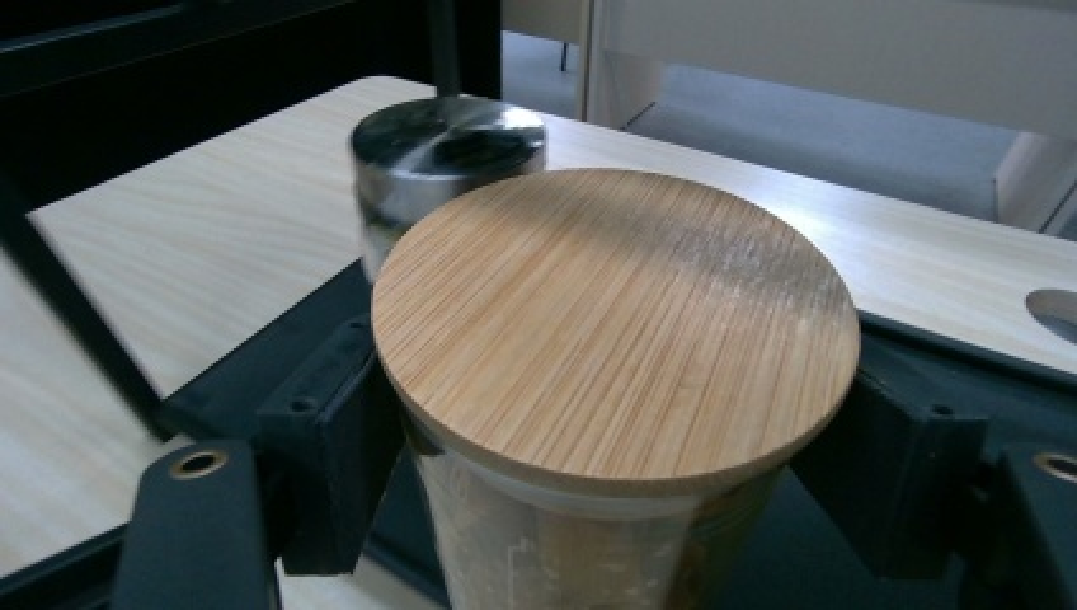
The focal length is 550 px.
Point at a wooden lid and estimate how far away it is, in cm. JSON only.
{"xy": [618, 331], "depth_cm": 7.1}
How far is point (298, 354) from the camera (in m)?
0.27
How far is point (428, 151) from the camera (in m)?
0.18
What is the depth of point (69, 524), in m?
0.21
